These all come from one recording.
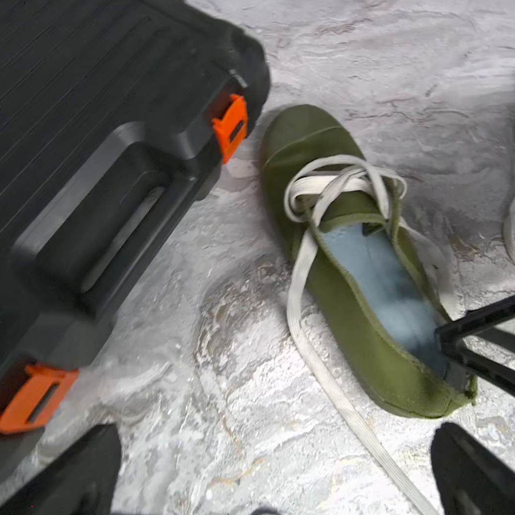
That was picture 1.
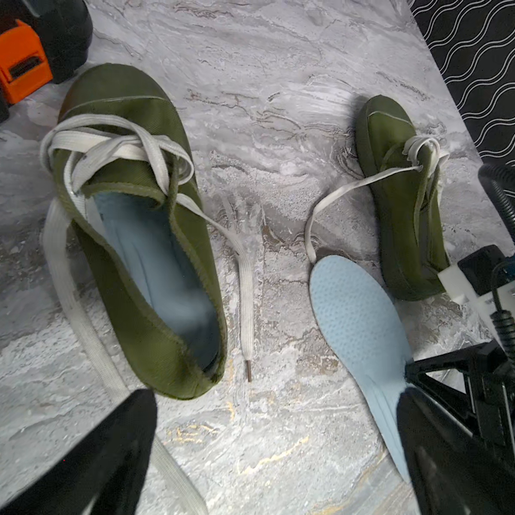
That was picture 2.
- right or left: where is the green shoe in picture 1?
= right
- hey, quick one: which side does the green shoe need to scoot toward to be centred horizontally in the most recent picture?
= right
